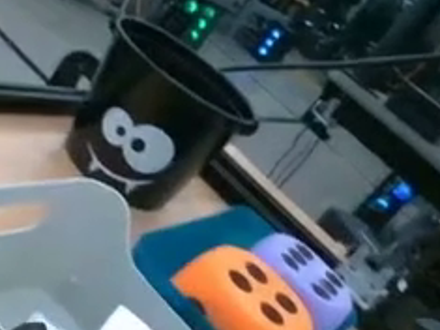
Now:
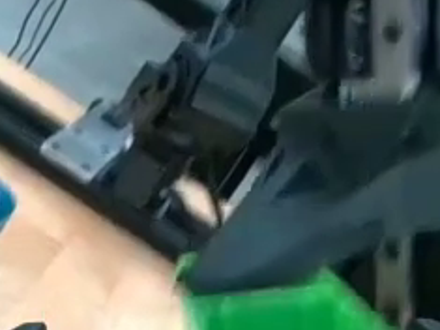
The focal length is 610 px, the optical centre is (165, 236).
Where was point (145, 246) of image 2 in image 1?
out of view
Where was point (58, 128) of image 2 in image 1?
[338, 262]
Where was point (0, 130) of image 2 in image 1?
hidden
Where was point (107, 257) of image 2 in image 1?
out of view
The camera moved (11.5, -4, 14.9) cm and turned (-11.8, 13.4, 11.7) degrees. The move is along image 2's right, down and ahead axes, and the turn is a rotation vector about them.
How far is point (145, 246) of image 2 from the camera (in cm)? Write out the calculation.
In image 1: out of view, so can't triangulate
Estimated depth ≈ 50.7 cm
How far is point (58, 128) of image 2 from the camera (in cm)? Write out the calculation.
In image 1: (338, 262)
Lens distortion: small
With the camera's turn undone = (338, 262) rotated by (11.8, -13.4, -11.7) degrees = (182, 116)
Disparity in x = 182 − 58 = 124 px
Pixels from centre = 182 − 165 = 17 px
Depth = (focal length × move right − pixels from centre × move ahead) / disparity = (610 × 11.5 − 17 × 14.9) / 124 = (7015 − 253.3) / 124 = 6761.7 / 124 = 54.5 cm
